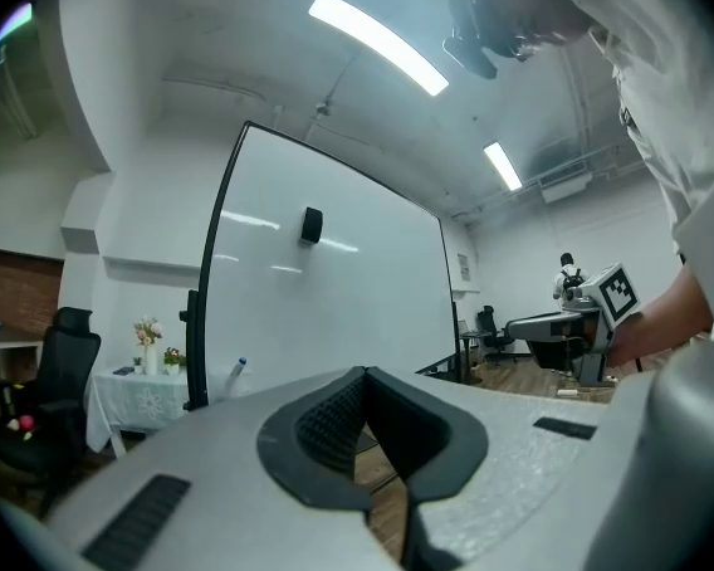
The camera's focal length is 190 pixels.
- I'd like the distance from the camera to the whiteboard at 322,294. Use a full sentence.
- The camera is separated from the whiteboard at 322,294 by 56.9 centimeters.
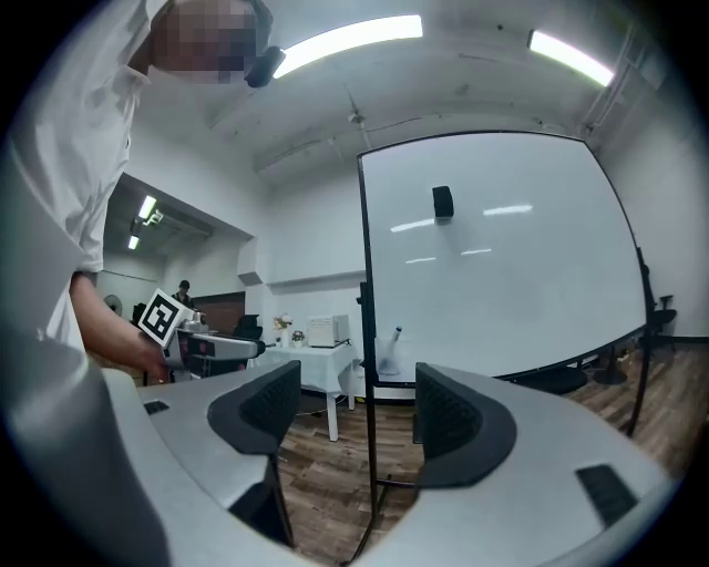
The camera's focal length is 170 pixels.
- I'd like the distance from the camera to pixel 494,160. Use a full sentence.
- The camera is separated from pixel 494,160 by 43.5 centimeters.
